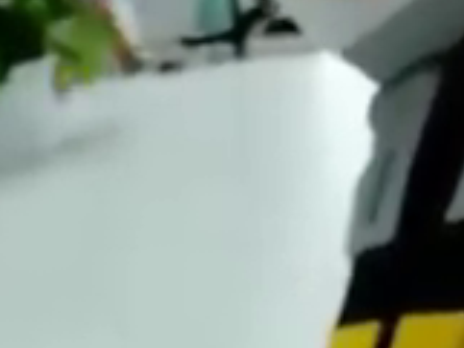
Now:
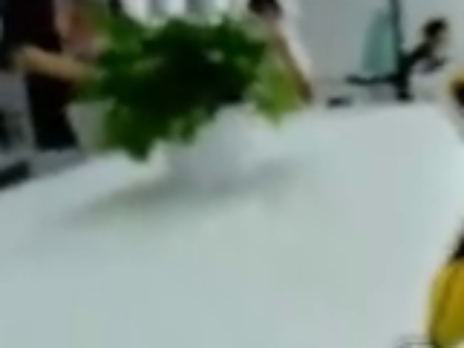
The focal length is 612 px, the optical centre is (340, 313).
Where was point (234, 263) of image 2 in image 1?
[12, 255]
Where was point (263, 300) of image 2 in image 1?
[37, 307]
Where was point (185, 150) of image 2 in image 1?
out of view
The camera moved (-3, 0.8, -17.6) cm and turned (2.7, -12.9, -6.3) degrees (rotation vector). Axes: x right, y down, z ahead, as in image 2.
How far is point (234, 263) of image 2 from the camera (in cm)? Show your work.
In image 1: (12, 255)
Lens distortion: too large to triangulate
Depth by eye ≈ 61.8 cm
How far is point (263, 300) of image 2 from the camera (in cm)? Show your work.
In image 1: (37, 307)
Lens distortion: too large to triangulate
Depth by eye ≈ 52.2 cm
